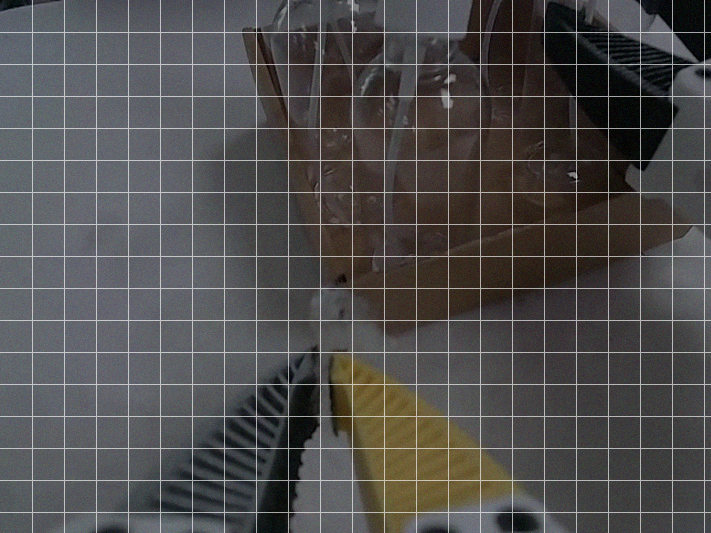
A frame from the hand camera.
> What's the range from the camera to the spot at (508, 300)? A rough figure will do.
207 mm from the camera.
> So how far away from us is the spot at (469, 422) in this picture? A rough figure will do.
Roughly 179 mm from the viewpoint.
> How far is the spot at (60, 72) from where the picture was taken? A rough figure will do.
Maybe 331 mm.
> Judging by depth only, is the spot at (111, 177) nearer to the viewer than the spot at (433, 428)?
No.
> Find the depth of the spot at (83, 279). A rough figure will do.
Approximately 229 mm.
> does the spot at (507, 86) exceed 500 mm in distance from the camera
No.
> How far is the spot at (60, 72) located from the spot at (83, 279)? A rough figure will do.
They're about 183 mm apart.
